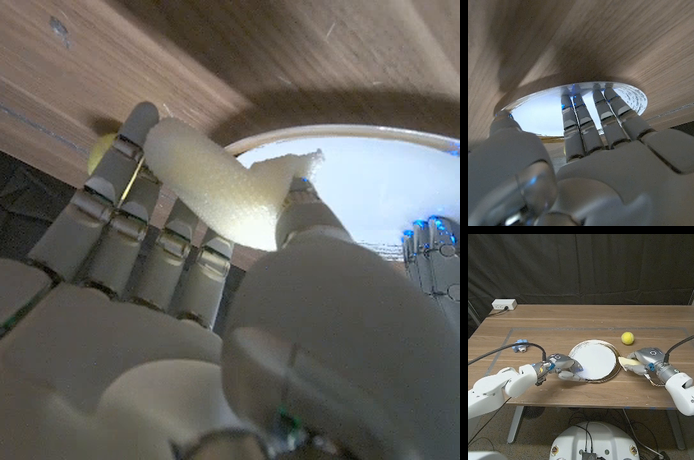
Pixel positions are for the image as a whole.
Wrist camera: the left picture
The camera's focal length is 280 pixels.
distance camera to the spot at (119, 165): 0.11 m.
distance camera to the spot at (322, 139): 0.20 m.
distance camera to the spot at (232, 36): 0.16 m.
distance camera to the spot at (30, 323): 0.05 m.
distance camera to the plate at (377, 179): 0.24 m.
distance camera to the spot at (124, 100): 0.23 m.
